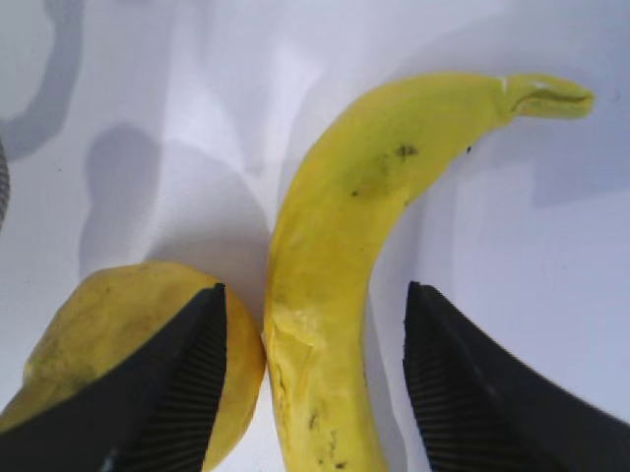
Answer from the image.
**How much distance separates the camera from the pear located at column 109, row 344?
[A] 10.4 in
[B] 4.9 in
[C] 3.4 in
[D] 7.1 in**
[B] 4.9 in

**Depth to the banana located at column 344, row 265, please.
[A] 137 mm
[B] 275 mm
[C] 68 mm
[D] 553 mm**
[A] 137 mm

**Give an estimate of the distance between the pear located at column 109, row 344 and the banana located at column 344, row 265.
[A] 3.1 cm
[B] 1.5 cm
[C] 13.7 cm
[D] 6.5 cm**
[D] 6.5 cm

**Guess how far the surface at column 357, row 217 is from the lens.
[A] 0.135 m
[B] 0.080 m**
[A] 0.135 m

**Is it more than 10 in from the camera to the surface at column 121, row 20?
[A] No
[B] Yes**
[A] No

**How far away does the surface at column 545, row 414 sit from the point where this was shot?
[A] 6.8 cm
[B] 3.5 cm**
[A] 6.8 cm

